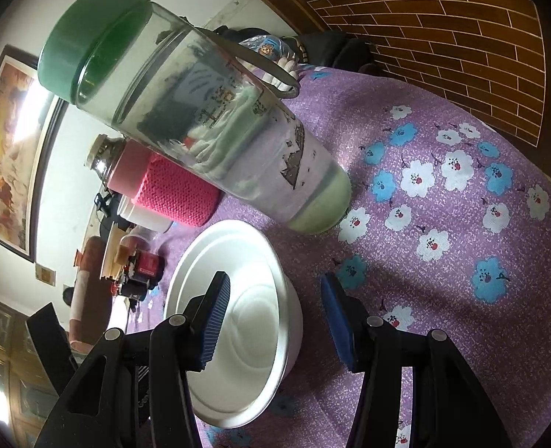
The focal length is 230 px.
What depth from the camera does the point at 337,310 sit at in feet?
0.29

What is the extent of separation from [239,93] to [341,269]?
126 mm

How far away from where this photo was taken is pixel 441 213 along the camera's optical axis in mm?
109

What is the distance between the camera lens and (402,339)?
70 mm

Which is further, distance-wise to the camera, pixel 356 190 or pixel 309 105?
pixel 309 105

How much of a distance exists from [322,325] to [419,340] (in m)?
0.09

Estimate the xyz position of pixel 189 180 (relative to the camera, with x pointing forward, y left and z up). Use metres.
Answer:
(0.282, 0.113, 0.057)

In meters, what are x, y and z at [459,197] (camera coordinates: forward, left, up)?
(0.100, -0.108, 0.015)

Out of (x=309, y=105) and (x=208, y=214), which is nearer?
(x=309, y=105)

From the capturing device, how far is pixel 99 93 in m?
0.06

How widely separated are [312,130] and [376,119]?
7.2cm

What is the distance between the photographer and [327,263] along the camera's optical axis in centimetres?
16.2

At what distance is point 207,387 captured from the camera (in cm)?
14.7

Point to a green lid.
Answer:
(93, 35)

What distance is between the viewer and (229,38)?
965 millimetres

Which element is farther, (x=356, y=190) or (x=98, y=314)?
(x=98, y=314)

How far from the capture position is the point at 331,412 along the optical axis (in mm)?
109

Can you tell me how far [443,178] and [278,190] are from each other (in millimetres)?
104
